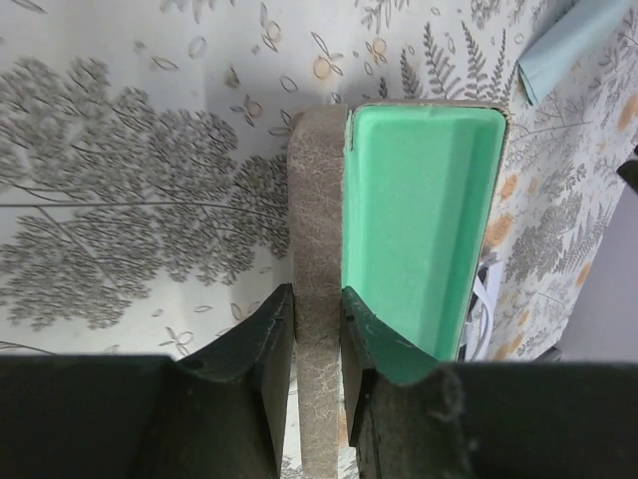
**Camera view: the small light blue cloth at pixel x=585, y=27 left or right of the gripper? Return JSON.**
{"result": "right"}

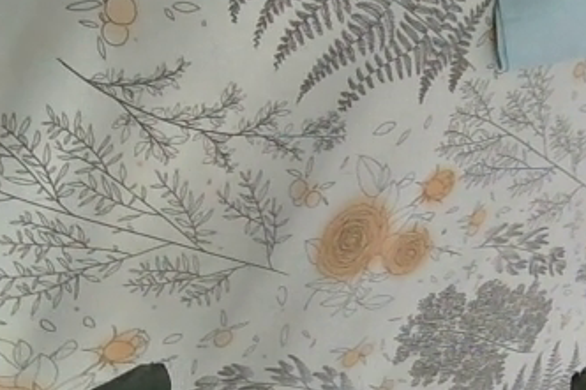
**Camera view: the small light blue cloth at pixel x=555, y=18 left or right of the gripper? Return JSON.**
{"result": "right"}

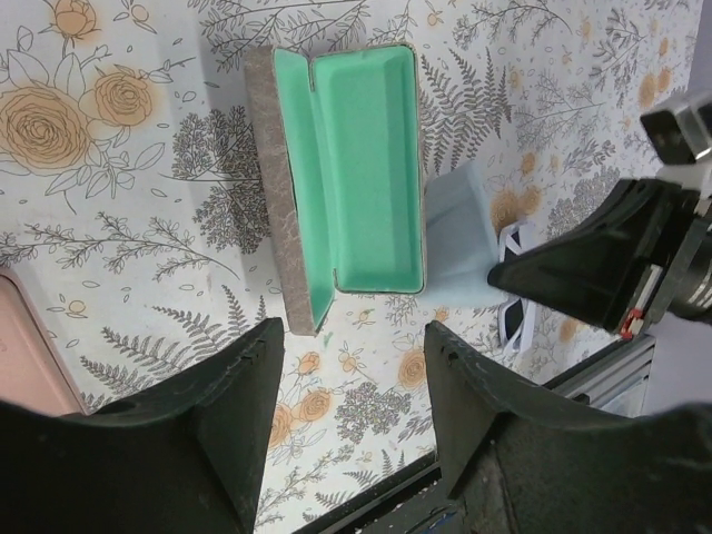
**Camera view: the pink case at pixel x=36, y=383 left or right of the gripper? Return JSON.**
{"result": "left"}

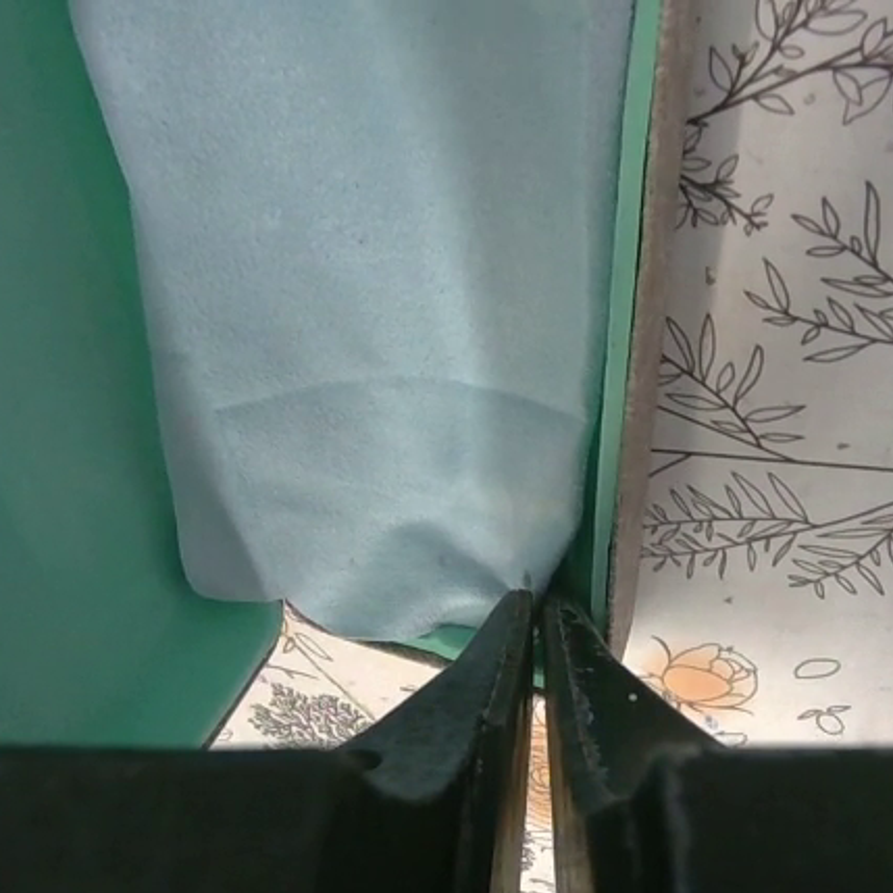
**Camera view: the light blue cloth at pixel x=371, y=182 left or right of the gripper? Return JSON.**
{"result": "left"}

